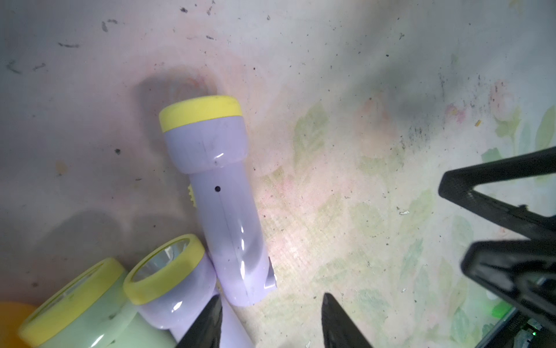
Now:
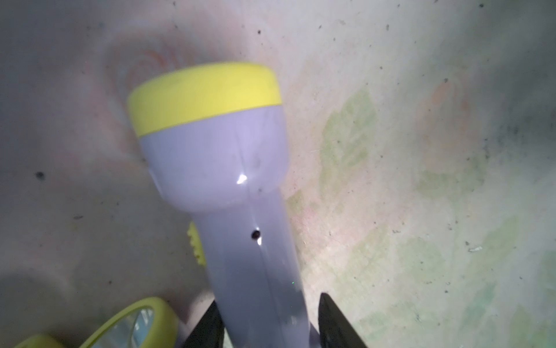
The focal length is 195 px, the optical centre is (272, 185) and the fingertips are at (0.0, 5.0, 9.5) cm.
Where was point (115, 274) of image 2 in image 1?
[158, 220]
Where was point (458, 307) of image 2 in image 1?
[397, 257]
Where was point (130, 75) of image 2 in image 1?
[177, 92]
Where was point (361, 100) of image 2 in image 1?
[317, 109]
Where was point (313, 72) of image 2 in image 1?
[287, 92]
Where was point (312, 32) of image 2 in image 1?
[285, 69]
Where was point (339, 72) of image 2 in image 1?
[303, 92]
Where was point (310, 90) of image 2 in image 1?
[285, 102]
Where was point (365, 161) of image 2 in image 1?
[322, 148]
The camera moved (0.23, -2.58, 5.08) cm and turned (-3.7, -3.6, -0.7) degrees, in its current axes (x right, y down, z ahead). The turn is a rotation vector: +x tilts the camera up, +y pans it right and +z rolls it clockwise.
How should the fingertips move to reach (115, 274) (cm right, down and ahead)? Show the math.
Match in image 1: (158, 220)
Lens distortion: small
Without the rotation = (158, 220) rotated by (3.7, 3.6, 0.7) degrees = (174, 205)
Parallax in y = 205 − 274 = -69 px
Pixels from centre = 205 − 185 = 20 px
Depth = (focal length × move down − pixels from centre × move ahead) ÷ parallax = (195 × (-2.58) − 20 × 5.08) ÷ (-69) = (-503.1 − 101.6) ÷ (-69) = -604.7 ÷ (-69) = 8.8 cm
Right of the camera ≈ -7.1 cm
Down from the camera ≈ 3.7 cm
Offset = (right, down, depth) − fingertips = (-7.1, 3.7, 8.8) − (0.0, 5.0, 9.5) = (-7.1, -1.3, -0.7) cm
Between the fingers? no
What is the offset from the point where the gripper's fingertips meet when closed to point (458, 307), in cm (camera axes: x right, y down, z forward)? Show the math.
Match in image 1: (397, 257)
Lens distortion: small
Without the rotation = (397, 257) rotated by (3.7, 3.6, 0.7) degrees = (411, 247)
Parallax in y = 247 − 307 = -60 px
Pixels from centre = 247 − 185 = 62 px
Depth = (focal length × move down − pixels from centre × move ahead) ÷ parallax = (195 × (-2.58) − 62 × 5.08) ÷ (-60) = (-503.1 − 314.96) ÷ (-60) = -818.06 ÷ (-60) = 13.6 cm
Right of the camera ≈ 13.1 cm
Down from the camera ≈ 7.9 cm
Offset = (right, down, depth) − fingertips = (13.1, 7.9, 13.6) − (0.0, 5.0, 9.5) = (13.1, 2.9, 4.1) cm
Between the fingers? no
